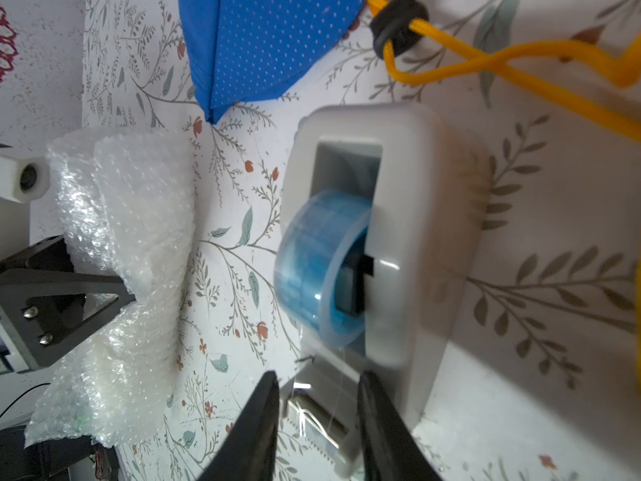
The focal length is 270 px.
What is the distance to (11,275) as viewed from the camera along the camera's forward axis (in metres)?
0.173

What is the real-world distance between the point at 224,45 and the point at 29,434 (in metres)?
0.282

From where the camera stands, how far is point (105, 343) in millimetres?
215

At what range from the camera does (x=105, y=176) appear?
15.2 centimetres

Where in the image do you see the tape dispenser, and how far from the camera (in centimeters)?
(416, 209), 6.5 centimeters

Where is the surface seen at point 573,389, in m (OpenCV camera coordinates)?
(0.080, 0.044, 0.086)

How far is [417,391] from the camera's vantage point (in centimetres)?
9.8

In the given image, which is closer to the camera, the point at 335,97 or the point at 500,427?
the point at 500,427

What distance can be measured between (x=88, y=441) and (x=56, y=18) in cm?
68.5

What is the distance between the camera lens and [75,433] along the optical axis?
0.215 m

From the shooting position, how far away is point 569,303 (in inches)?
3.37

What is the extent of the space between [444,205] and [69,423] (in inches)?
11.95

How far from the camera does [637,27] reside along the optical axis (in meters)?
0.073

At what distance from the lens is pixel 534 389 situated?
3.64 inches

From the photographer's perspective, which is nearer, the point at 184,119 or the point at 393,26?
the point at 393,26

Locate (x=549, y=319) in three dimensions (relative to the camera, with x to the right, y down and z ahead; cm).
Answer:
(7.5, 2.4, 8.9)

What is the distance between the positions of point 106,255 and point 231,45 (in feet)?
0.507

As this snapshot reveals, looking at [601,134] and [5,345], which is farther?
[5,345]
